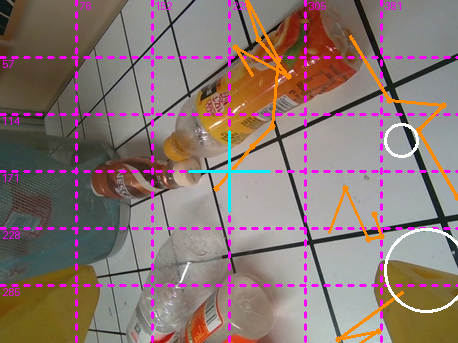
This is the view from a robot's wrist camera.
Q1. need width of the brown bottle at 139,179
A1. about 5.0 centimetres

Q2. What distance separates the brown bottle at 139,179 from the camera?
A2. about 34.4 centimetres

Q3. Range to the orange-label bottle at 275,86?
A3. about 20.5 centimetres

